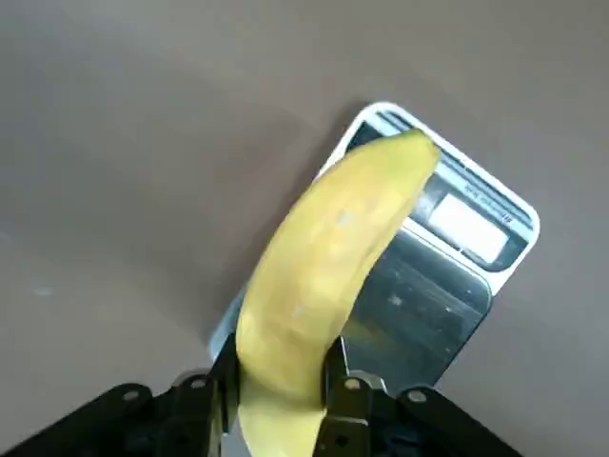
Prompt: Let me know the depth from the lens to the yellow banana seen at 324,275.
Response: approximately 4.8 inches

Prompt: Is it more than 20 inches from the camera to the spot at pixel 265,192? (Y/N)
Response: N

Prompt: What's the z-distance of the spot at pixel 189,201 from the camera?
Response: approximately 9.6 inches

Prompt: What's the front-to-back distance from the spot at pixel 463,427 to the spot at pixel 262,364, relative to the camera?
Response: approximately 1.5 inches

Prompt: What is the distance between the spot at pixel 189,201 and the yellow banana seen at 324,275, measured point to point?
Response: approximately 5.9 inches

